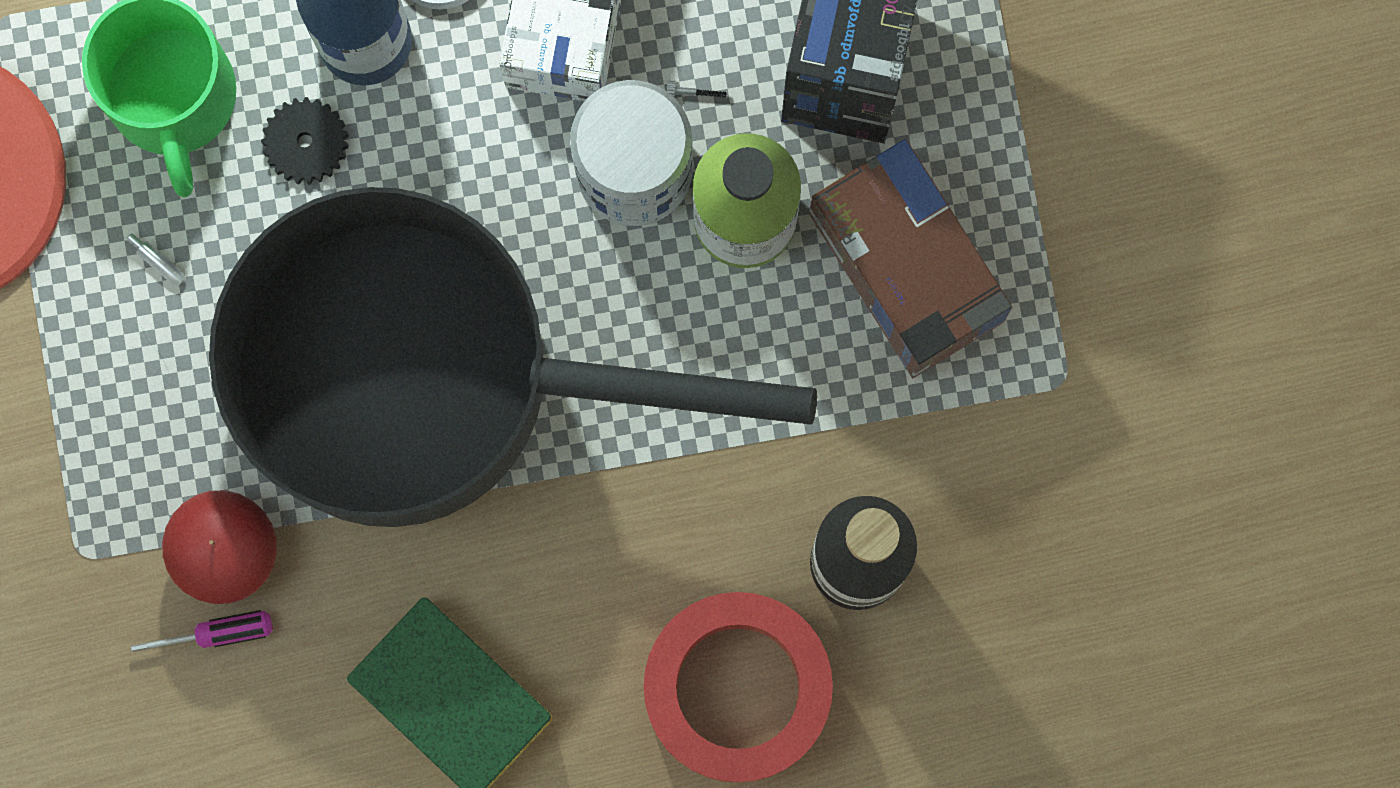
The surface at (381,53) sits 2.46 m from the camera.
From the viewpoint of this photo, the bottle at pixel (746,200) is 2.36 m away.
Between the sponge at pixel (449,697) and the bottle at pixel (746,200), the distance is 0.36 m.
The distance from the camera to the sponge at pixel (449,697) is 2.46 m.
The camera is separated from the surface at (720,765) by 2.44 m.
